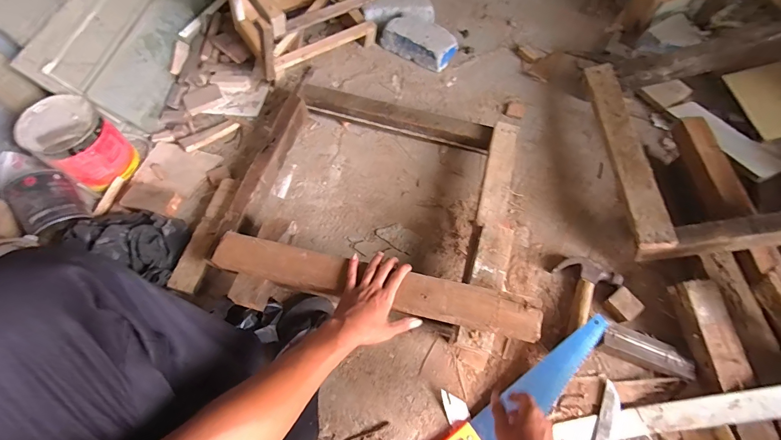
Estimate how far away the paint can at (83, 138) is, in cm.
81.3
